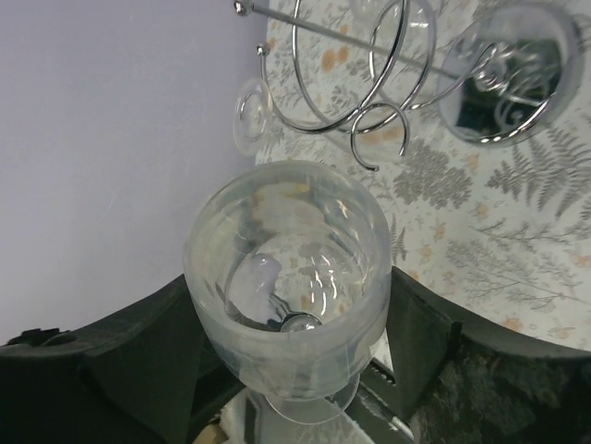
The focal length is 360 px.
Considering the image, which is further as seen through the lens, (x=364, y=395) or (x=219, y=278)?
(x=364, y=395)

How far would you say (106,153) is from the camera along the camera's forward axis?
762mm

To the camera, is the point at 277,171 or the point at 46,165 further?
the point at 46,165

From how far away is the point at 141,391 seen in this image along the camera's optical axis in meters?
0.083

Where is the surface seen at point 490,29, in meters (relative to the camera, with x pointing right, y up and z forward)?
(0.207, 0.212, 0.385)

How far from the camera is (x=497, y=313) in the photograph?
0.411 metres

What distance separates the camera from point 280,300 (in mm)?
164

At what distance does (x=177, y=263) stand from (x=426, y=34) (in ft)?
2.420

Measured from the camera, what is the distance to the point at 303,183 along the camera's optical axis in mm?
148

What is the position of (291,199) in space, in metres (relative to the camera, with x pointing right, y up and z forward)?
(-0.003, 0.011, 0.152)

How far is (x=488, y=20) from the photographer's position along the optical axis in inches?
15.30

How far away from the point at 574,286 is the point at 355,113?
0.285 metres

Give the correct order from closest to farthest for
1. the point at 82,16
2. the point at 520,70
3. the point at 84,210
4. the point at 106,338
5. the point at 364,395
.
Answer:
the point at 106,338 → the point at 520,70 → the point at 364,395 → the point at 82,16 → the point at 84,210

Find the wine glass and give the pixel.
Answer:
(286,250)

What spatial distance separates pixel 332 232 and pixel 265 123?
0.188 m

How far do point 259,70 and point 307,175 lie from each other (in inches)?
31.91

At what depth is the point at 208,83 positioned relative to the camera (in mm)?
837

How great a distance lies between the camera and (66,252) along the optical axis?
2.537 feet
